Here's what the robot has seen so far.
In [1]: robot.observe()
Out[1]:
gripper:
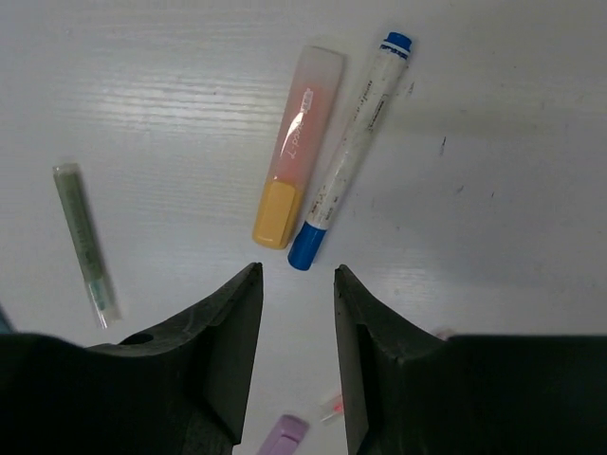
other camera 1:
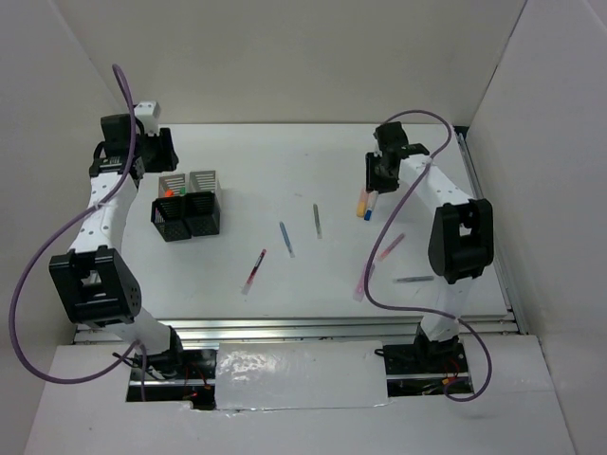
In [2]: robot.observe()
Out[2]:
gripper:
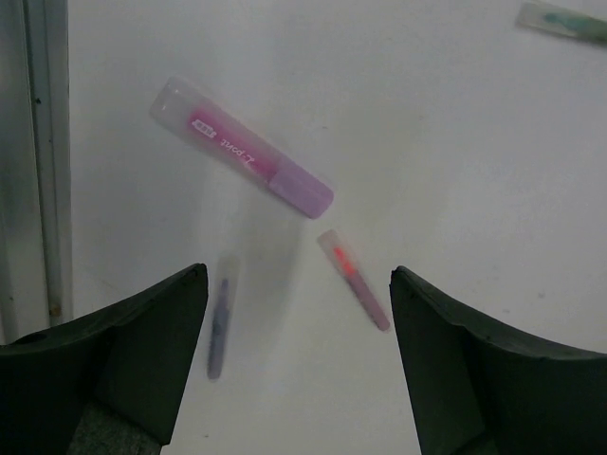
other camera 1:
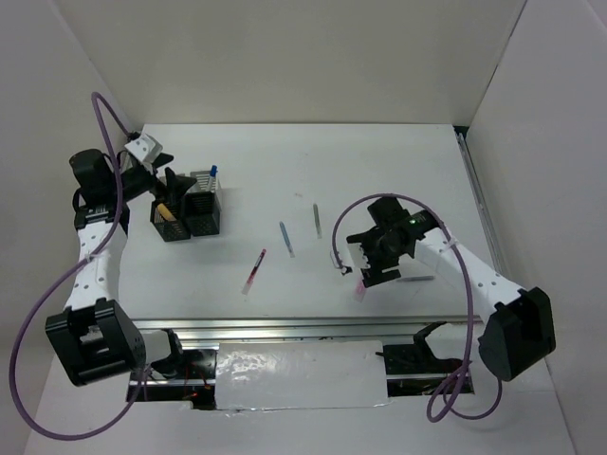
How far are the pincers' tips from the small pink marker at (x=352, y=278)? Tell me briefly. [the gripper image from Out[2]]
About 144 millimetres from the small pink marker at (x=352, y=278).
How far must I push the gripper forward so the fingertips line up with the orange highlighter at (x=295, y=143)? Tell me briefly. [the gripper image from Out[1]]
91 millimetres ahead.
